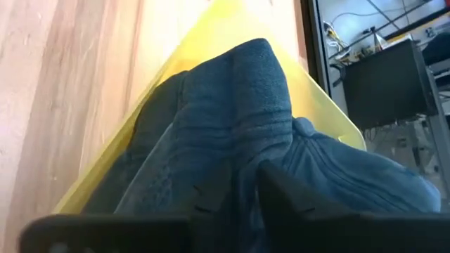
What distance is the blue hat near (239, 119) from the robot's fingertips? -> 0.9 in
